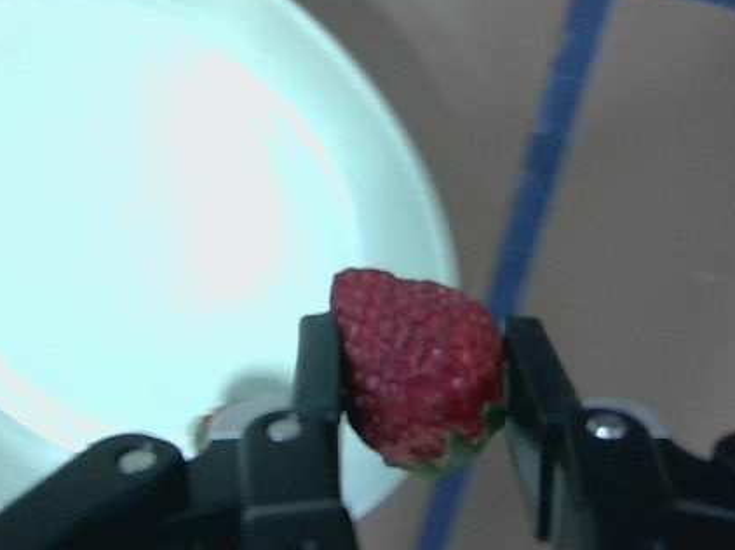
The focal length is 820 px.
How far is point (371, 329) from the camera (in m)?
0.149
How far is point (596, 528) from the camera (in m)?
0.084
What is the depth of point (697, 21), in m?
0.189
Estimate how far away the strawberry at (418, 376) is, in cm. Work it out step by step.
Physical span ≈ 3.6 cm
Opposite edges: (415, 280), (422, 473)
Apparent span = √((422 − 415)² + (473 − 280)²) = 193 px
Depth = focal length × physical span / apparent span = 820 × 3.6 / 193 = 15.3 cm
